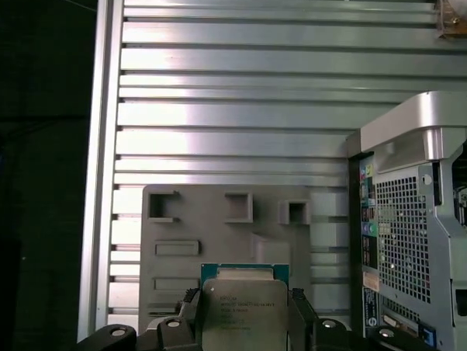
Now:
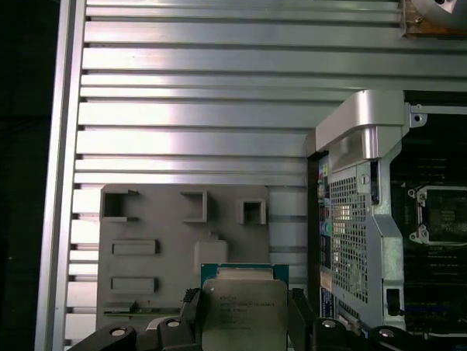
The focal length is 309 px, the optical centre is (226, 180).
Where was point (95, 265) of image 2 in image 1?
[137, 266]
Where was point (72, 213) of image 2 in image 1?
[112, 213]
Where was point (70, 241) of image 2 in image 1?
[111, 242]
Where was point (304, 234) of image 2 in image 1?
[345, 235]
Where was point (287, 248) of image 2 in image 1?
[327, 248]
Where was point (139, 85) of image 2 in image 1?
[177, 86]
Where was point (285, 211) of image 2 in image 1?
[324, 212]
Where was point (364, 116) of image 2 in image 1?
[428, 117]
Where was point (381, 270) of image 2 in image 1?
[449, 271]
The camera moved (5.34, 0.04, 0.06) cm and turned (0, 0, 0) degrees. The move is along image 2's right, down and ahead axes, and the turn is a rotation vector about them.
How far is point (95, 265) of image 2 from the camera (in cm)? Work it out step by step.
Match in image 1: (137, 266)
Lens distortion: small
With the camera's turn undone = (137, 266) rotated by (0, 0, 0) degrees = (137, 266)
Shift in x = 137 - 95 = 42 px
Pixels from centre = 137 - 226 = -89 px
Depth = (focal length × move right - pixels from centre × move ahead) / shift = (309 × 5.34 - (-89) × 0.06) / 42 = (1650.06 - (-5.34)) / 42 = 1655.4 / 42 = 39.4 cm
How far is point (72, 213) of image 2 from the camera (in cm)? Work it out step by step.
Match in image 1: (112, 213)
Lens distortion: small
With the camera's turn undone = (112, 213) rotated by (0, 0, 0) degrees = (112, 213)
Shift in x = 112 - 72 = 40 px
Pixels from centre = 112 - 226 = -114 px
Depth = (focal length × move right - pixels from centre × move ahead) / shift = (309 × 5.34 - (-114) × 0.06) / 40 = (1650.06 - (-6.84)) / 40 = 1656.9 / 40 = 41.4 cm
